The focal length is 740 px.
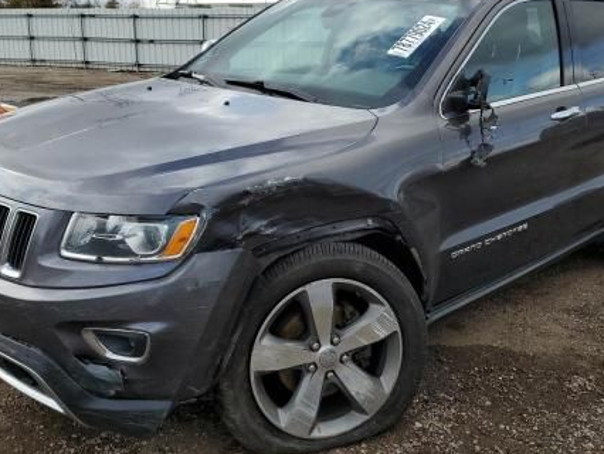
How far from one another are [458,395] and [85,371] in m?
1.65

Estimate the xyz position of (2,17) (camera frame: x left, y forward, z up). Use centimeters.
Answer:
(1115, 2743, 778)

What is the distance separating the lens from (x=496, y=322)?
3949 millimetres

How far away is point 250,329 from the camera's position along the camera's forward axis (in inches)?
95.2

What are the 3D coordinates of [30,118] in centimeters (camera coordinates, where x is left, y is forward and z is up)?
(110, 299, 44)

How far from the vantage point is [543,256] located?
12.1 feet

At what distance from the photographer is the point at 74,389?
231 centimetres

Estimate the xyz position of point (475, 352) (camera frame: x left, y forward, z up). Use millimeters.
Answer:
(-845, 3601, -610)

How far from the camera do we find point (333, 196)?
8.43 feet

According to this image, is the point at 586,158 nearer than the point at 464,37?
No

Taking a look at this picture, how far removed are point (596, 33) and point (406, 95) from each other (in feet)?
5.42

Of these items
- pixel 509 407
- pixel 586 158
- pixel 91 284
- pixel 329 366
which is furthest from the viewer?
pixel 586 158

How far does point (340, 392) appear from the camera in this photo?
2773 mm

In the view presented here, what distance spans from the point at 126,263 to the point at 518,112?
6.40 ft

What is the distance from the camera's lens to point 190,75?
146 inches

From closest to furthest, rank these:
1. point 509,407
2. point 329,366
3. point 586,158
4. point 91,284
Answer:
point 91,284, point 329,366, point 509,407, point 586,158

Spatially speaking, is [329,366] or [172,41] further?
[172,41]

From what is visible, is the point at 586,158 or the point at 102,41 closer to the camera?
the point at 586,158

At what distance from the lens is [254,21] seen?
4109 millimetres

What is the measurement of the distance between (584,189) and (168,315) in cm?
249

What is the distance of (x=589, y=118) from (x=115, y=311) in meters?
2.66

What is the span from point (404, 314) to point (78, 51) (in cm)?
2521

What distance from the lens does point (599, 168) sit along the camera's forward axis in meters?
3.90
